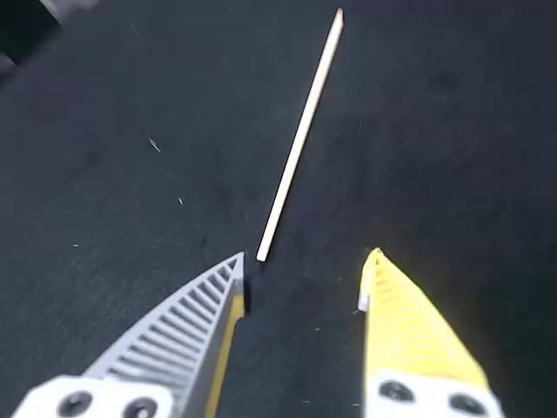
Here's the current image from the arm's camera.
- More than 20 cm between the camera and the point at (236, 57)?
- Yes.
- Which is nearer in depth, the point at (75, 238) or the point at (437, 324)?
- The point at (437, 324).
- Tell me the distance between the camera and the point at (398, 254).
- Around 24.5 cm.
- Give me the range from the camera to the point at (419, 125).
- Around 27.4 cm.
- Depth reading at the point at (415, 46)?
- Around 29.9 cm.
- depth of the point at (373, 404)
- Around 7.3 cm.
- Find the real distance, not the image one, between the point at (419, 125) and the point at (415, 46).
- Around 6.9 cm.
